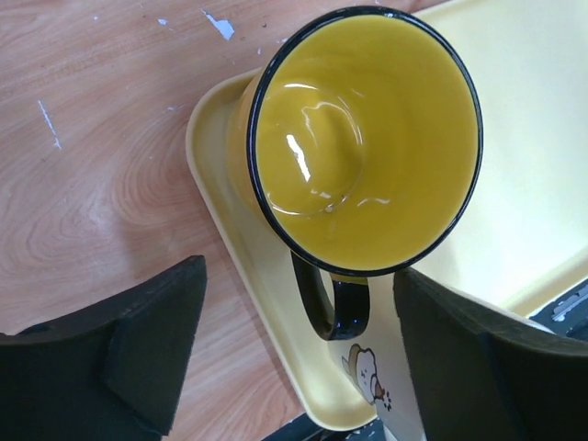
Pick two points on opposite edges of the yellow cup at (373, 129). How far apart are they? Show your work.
Physical size ≈ 8.5 cm
Edges: (280, 236), (449, 44)
Apparent size = √((449 − 280)² + (236 − 44)²) = 256 px
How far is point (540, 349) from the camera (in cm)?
6.3
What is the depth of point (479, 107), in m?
0.13
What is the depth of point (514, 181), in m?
0.25
